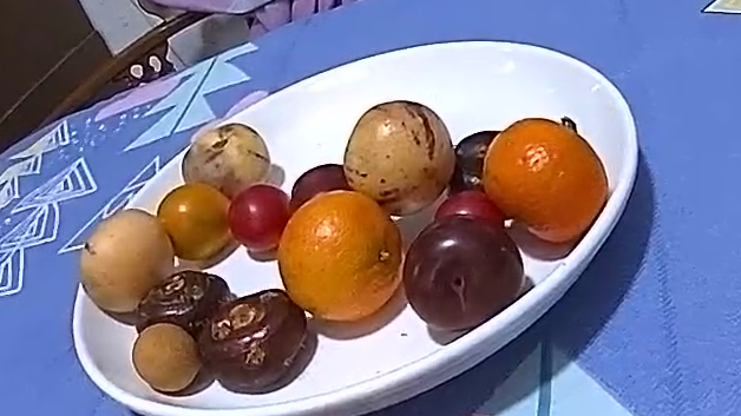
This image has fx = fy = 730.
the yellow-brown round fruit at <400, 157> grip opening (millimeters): 42
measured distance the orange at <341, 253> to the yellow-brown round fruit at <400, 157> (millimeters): 44
